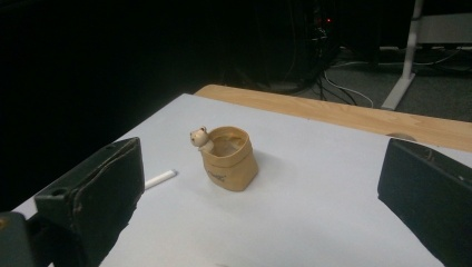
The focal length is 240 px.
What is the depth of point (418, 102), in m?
1.356
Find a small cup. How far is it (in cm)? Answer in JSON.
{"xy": [228, 159], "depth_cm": 33.2}
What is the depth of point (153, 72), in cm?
115.2
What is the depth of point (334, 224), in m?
0.296
